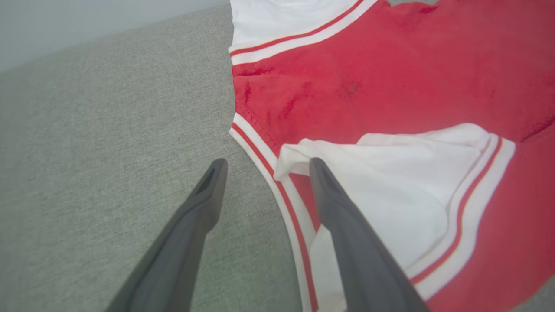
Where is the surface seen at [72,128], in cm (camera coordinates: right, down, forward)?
(-17.4, -1.8, 17.2)

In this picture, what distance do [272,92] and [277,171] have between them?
68 millimetres

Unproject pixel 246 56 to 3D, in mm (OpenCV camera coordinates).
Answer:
(-28, -87, 199)

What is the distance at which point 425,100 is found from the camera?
0.17 m

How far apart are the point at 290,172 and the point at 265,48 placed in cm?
12.9

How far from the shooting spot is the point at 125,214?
137 millimetres

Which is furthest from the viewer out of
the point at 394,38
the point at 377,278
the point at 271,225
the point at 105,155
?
the point at 394,38

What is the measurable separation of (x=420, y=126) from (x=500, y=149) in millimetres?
57

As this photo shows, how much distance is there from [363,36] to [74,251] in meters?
0.29

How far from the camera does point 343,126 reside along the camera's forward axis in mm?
158

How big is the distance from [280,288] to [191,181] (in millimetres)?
88

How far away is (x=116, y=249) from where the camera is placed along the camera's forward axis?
0.13 m

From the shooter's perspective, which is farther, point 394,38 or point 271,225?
point 394,38

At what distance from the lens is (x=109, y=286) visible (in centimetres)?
11.8

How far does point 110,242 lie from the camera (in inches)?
5.08

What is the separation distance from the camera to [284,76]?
0.586ft

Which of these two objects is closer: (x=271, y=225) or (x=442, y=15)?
(x=271, y=225)

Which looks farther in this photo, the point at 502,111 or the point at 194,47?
the point at 194,47

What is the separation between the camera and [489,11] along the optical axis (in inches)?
9.16

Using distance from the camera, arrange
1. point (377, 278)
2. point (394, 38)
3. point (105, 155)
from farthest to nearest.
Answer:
point (394, 38), point (105, 155), point (377, 278)

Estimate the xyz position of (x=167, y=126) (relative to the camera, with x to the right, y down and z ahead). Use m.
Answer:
(-0.087, -0.018, 0.167)

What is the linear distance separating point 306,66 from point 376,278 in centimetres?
17.0

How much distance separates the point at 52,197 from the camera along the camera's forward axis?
0.14 metres
